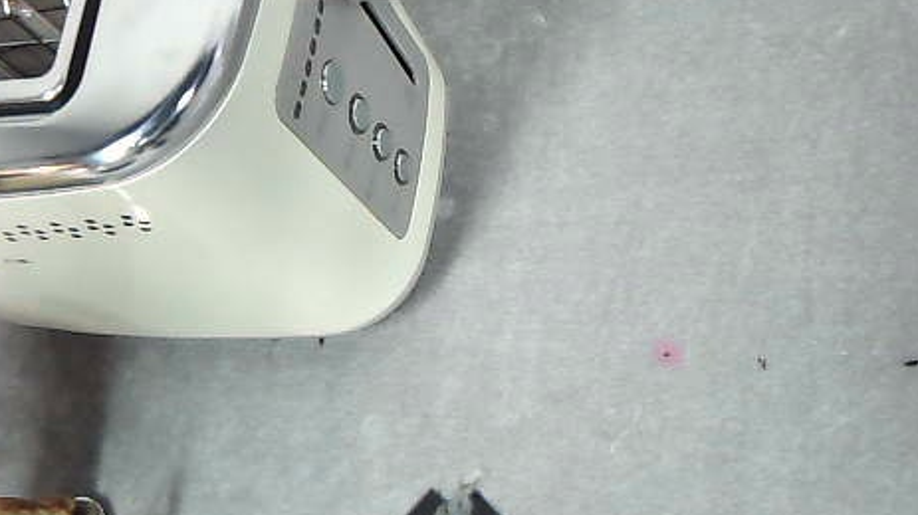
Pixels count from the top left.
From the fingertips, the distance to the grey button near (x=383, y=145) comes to 0.226 meters.
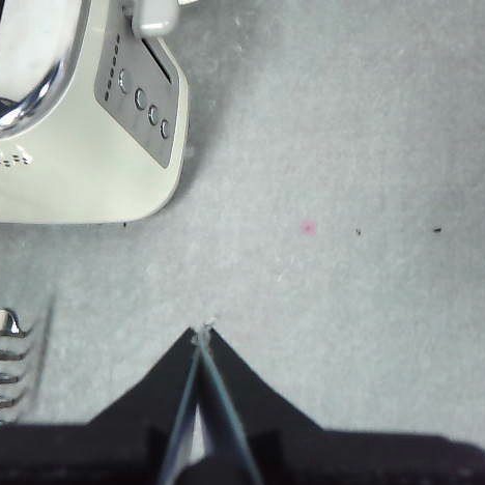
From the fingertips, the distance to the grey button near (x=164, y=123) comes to 0.241 meters.
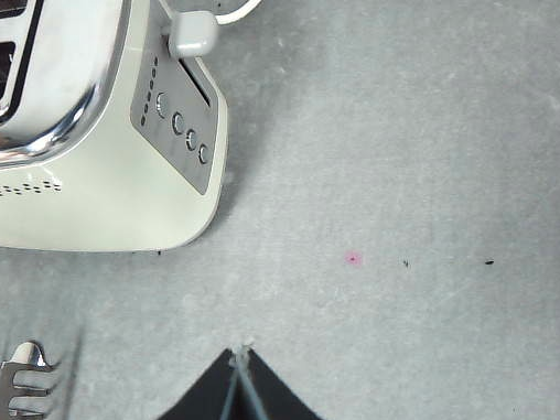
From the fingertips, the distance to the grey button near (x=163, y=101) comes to 0.205 meters.
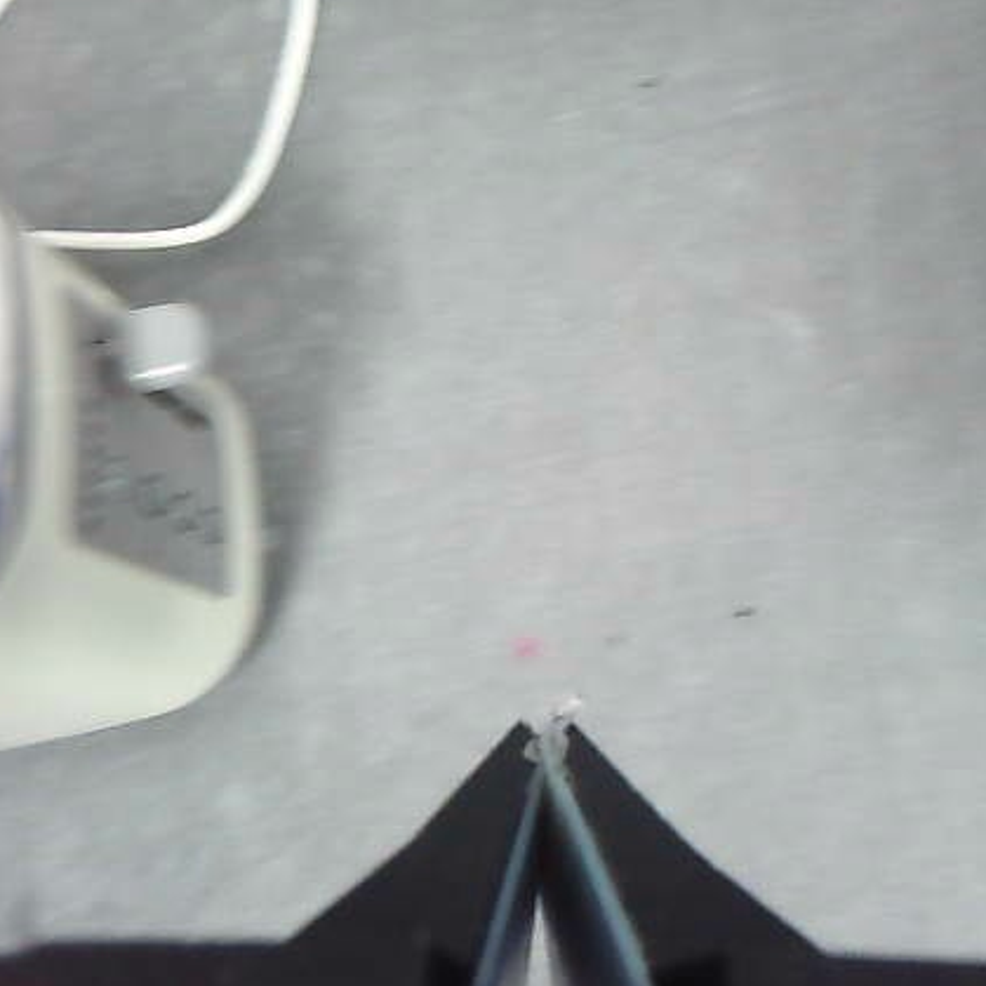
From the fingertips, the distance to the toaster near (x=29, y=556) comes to 0.211 meters.
